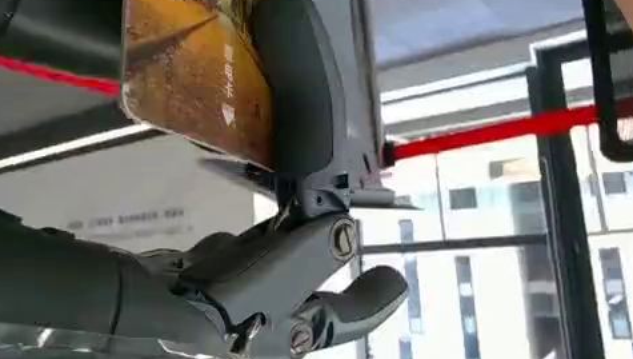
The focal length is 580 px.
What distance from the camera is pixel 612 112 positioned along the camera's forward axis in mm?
950

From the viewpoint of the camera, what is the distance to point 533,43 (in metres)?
3.182

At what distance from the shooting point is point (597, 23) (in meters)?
0.932

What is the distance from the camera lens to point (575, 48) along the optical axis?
10.543 ft

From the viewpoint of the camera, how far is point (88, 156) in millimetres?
3939

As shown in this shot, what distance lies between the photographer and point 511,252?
11.409ft

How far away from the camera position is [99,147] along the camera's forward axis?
12.748 ft

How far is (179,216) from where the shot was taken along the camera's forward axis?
11.234ft
